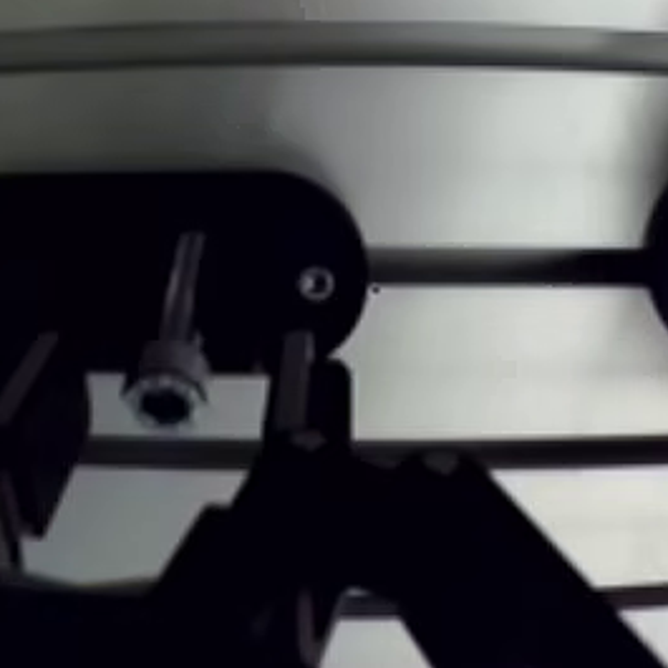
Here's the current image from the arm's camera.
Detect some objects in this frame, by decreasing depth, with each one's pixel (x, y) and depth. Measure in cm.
- silver metal bolt: [316, 283]; 20.6 cm
- silver metal bolt: [165, 389]; 16.7 cm

